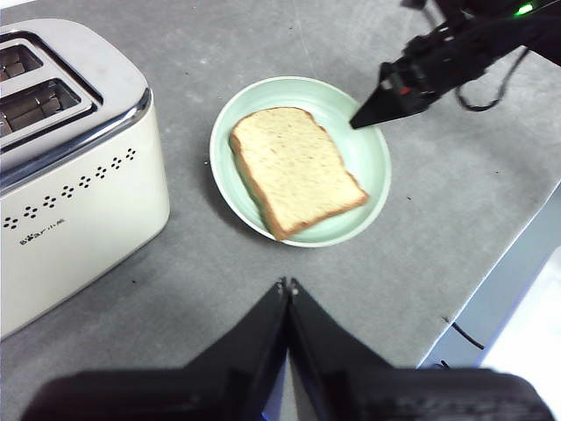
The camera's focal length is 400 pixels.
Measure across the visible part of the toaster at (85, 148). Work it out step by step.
Real span ≈ 23.3 cm
Edge pixels: (85, 25), (85, 287)
Apparent span = 287 − 25 = 262 px
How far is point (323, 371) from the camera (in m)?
0.07
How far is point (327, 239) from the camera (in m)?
0.43
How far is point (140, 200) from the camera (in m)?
0.35
